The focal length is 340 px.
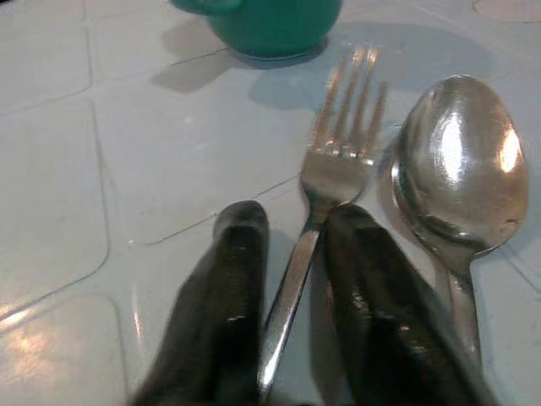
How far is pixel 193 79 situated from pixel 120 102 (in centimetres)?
3.9

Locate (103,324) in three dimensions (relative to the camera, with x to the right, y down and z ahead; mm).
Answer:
(-47, 36, 96)

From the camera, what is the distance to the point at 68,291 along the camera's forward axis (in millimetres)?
103

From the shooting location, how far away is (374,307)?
2.47 inches

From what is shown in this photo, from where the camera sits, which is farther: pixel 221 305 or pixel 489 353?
pixel 489 353

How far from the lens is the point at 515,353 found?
85 mm

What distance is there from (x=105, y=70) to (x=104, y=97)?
0.093ft

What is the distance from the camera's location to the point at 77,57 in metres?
0.201

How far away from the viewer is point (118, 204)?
125 millimetres

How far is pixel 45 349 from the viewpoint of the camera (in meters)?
0.092

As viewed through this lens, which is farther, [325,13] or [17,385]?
[325,13]

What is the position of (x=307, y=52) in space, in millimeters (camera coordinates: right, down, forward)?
(20, -80, 188)

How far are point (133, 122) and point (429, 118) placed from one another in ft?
0.409

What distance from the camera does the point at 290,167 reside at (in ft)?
0.424

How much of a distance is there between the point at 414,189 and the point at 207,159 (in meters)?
0.078

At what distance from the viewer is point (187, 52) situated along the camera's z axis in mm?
199

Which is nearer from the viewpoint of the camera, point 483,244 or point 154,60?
point 483,244
